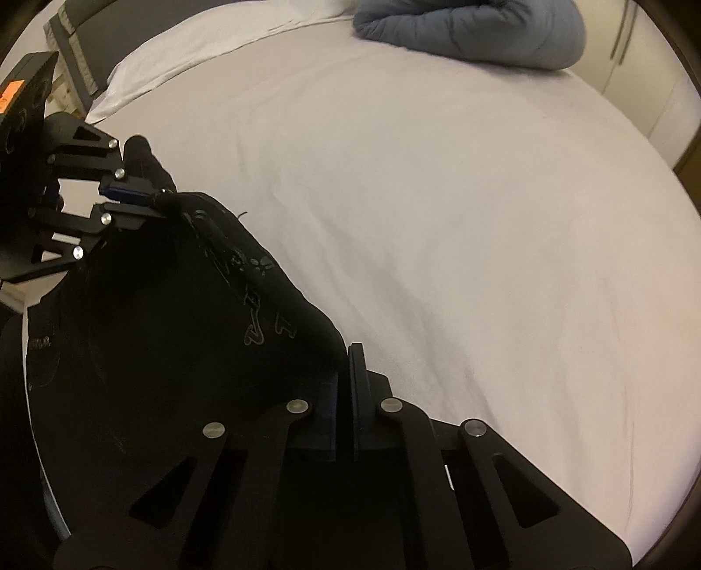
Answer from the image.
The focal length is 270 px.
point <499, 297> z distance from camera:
8.8 in
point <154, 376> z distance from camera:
7.3 in
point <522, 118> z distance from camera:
13.9 in
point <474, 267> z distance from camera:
9.3 in
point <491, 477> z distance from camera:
1.8 in
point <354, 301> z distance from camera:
8.9 in
